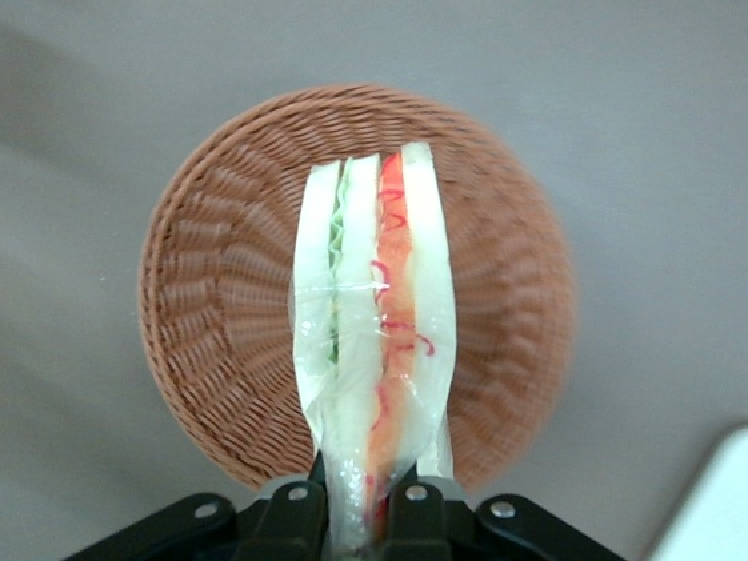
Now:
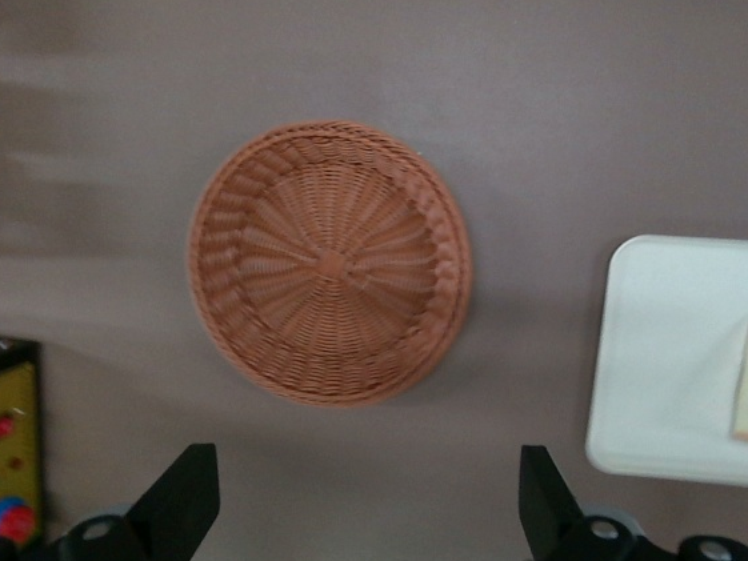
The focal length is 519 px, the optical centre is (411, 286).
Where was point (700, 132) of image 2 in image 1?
out of view
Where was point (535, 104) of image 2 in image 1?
[713, 202]
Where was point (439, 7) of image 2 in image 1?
[644, 18]
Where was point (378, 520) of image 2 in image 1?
out of view
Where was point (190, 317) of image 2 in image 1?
[126, 289]
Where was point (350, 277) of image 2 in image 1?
hidden
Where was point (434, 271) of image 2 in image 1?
[489, 367]
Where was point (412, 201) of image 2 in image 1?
[500, 264]
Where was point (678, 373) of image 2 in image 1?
out of view
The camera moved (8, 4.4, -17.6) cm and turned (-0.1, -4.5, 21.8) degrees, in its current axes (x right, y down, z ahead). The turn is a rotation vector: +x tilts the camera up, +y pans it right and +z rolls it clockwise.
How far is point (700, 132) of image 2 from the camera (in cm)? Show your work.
Same point in image 1: out of view, so can't triangulate
Estimated depth ≈ 51.9 cm
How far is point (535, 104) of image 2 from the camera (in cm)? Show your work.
Same point in image 1: (713, 202)
Lens distortion: small
Without the rotation = (713, 202) rotated by (0.1, 4.5, -21.8) degrees = (713, 78)
Parallax in x = 713 - 535 = 178 px
Pixels from centre = 713 - 411 = 302 px
Depth = (focal length × move right - pixels from centre × move ahead) / parallax = (519 × 8 - 302 × (-17.6)) / 178 = (4152 - (-5315.2)) / 178 = 9467.2 / 178 = 53.2 cm
